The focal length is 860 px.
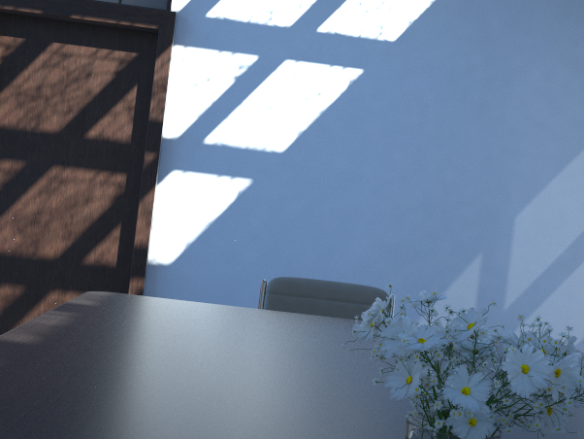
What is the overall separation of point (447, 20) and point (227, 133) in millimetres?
1730

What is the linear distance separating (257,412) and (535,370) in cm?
78

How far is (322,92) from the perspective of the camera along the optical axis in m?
5.97

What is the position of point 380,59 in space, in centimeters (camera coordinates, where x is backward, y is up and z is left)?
(-599, 111, -62)

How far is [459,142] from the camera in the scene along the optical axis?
19.7 ft

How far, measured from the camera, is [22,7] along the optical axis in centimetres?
579

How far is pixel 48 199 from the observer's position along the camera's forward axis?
19.6ft

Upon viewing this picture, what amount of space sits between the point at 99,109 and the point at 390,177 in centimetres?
207

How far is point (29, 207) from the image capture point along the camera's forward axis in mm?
5958

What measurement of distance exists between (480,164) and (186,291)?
2.24 meters

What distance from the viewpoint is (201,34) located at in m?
5.93

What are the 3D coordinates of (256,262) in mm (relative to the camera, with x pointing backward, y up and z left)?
(-5971, -300, 245)

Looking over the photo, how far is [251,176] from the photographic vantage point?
5963 millimetres

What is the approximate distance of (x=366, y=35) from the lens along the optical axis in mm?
5980

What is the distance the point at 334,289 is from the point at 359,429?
196cm

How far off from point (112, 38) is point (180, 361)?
4.36 m

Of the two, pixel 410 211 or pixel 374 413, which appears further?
pixel 410 211

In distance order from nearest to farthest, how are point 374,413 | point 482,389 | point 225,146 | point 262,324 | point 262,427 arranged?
1. point 482,389
2. point 262,427
3. point 374,413
4. point 262,324
5. point 225,146

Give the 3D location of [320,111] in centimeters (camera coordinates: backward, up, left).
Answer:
(-597, 75, -20)

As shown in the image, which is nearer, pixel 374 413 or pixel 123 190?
pixel 374 413

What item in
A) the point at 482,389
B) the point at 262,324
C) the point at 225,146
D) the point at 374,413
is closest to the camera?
the point at 482,389

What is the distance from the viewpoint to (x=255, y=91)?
5.95m

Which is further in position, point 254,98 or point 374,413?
point 254,98
